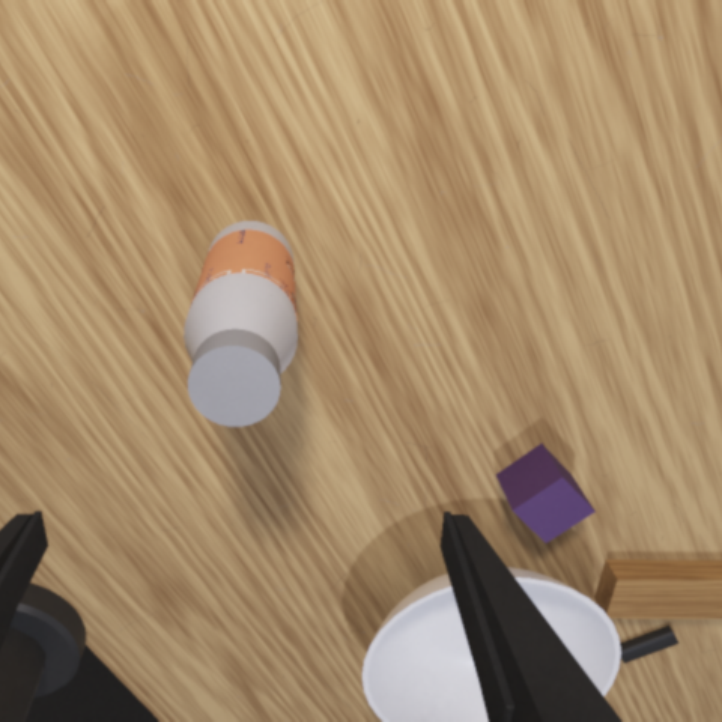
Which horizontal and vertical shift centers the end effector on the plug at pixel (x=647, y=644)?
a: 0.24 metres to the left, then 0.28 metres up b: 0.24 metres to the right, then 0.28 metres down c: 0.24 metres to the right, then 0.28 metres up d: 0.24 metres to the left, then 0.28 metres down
b: 0.24 metres to the right, then 0.28 metres down
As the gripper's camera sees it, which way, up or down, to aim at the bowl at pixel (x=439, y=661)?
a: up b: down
b: down
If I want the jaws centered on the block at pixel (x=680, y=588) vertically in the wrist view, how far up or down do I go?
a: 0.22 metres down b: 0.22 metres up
a: 0.22 metres down
